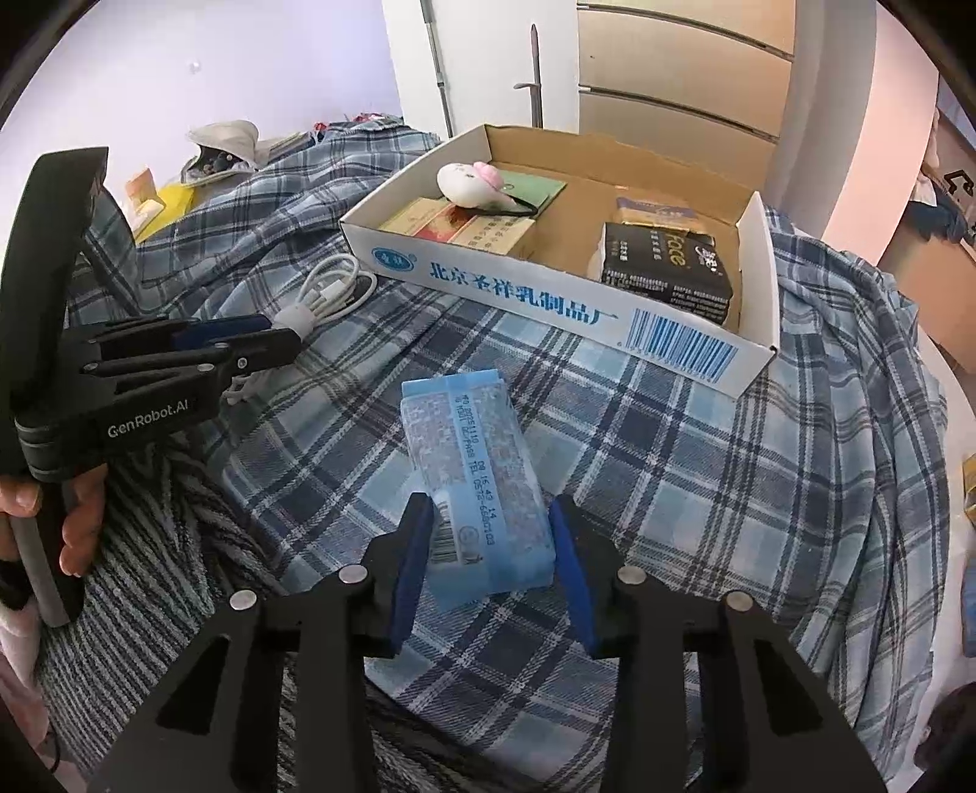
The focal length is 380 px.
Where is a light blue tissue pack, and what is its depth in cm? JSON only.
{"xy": [493, 538], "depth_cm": 10.6}
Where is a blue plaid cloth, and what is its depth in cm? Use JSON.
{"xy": [743, 510], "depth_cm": 12.7}
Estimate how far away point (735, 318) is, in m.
0.179
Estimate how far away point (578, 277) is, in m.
0.148
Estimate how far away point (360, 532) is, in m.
0.137
